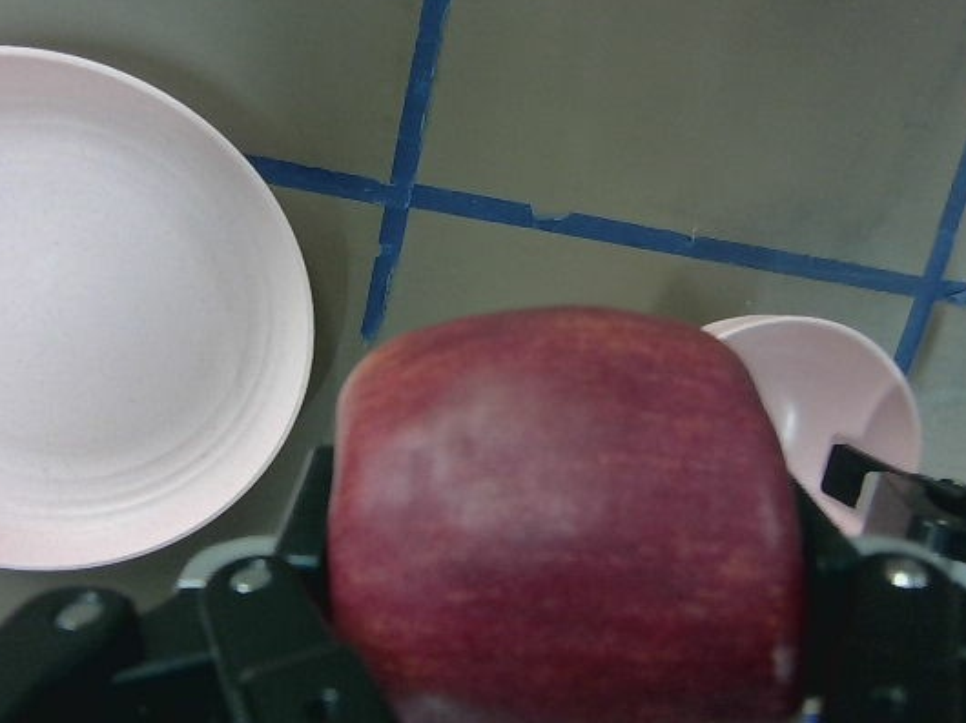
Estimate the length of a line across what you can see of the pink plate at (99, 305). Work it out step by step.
Physical size ~ 19.4 cm
Opposite edges: (98, 66), (98, 563)
Apparent size = 563 - 66 = 497 px
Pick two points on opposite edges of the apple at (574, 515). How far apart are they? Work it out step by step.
Physical size ~ 6.7 cm
Opposite edges: (328, 515), (795, 515)
Apparent size = 795 - 328 = 467 px
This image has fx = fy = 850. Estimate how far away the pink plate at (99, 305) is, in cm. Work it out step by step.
Distance = focal length * physical size / apparent size = 850 * 19.4 / 497 = 33.2 cm
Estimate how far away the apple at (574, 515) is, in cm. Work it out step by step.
Distance = focal length * physical size / apparent size = 850 * 6.7 / 467 = 12.2 cm
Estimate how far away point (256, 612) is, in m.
0.100
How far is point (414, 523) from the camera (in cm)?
11.5
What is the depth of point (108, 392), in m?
0.341
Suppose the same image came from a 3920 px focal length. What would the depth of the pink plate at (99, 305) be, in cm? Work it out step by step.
Distance = focal length * physical size / apparent size = 3920 * 19.4 / 497 = 153.0 cm
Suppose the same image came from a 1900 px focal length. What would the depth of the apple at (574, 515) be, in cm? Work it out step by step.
Distance = focal length * physical size / apparent size = 1900 * 6.7 / 467 = 27.3 cm
